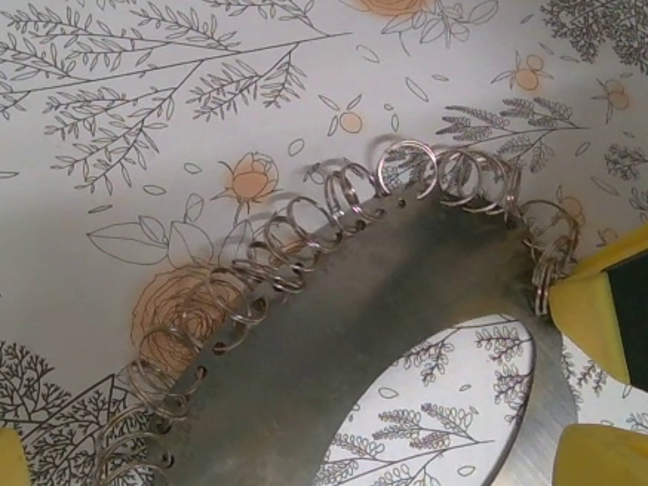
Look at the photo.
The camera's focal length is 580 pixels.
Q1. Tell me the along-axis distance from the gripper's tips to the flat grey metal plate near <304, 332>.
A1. 0.092 meters or so.

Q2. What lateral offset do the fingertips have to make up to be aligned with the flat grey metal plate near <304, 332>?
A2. 0.006 meters to the right, approximately.

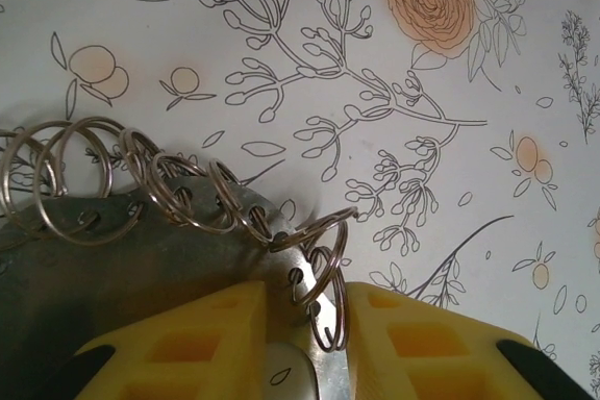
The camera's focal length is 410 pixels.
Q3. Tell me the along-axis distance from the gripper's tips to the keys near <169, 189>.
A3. 0.008 meters or so.

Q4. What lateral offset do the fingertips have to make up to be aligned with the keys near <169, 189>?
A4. 0.031 meters to the left, approximately.

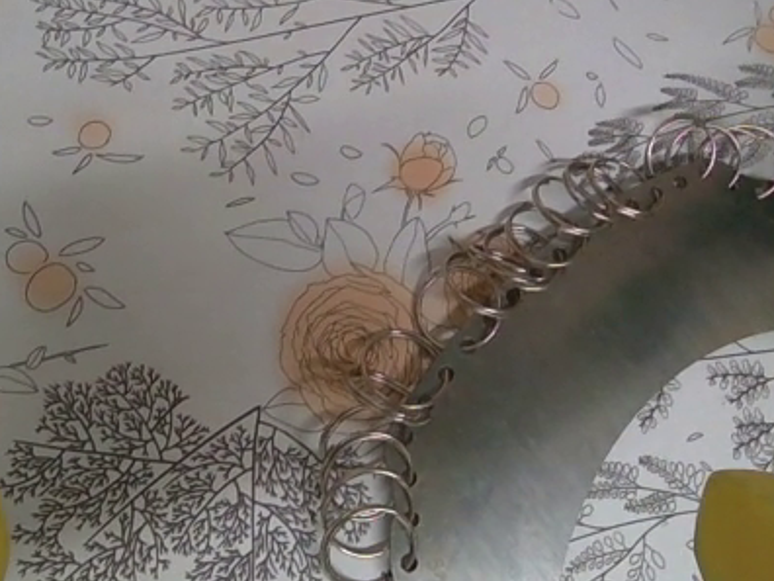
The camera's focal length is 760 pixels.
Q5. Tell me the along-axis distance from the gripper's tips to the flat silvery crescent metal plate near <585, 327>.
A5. 0.109 meters or so.

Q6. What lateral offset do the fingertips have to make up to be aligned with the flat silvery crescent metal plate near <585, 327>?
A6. 0.067 meters to the right, approximately.

